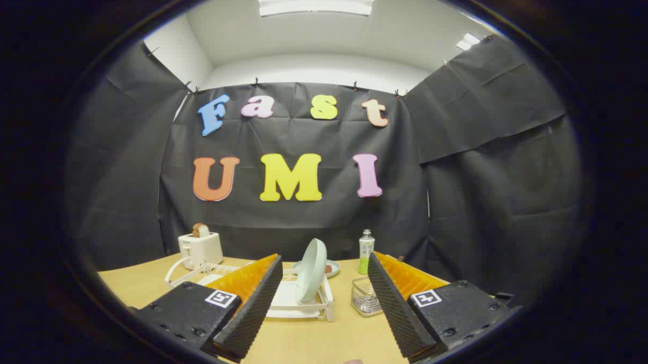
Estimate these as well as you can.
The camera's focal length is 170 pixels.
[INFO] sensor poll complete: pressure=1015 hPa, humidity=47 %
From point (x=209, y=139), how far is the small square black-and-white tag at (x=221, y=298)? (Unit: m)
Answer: 1.196
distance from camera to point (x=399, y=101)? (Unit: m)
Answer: 1.181
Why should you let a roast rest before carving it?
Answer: Resting helps the meat keep its juices when it is cut.
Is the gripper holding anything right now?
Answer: No, the gripper's jaws are open and don't appear to be holding anything.
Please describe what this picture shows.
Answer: A wide-angle view past two gripper jaws shows a wooden table with a toaster, a dish in a rack, a bottle and a wire basket, in front of a dark curtain with colourful letters spelling "Fast UMI".
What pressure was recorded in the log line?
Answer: 1015 hPa
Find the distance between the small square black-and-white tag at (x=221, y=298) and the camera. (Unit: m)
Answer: 0.055
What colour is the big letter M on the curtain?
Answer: Yellow
